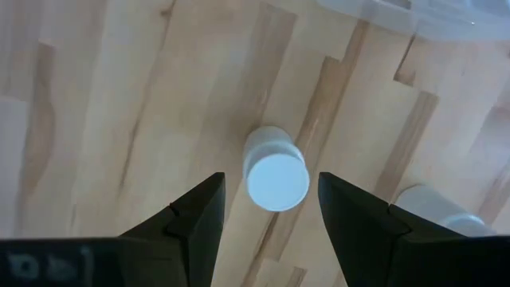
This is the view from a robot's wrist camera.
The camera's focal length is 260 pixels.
I need the approach-axis distance from the fingertips to the white pill bottle seen at x=276, y=177. Use cm. 3.3
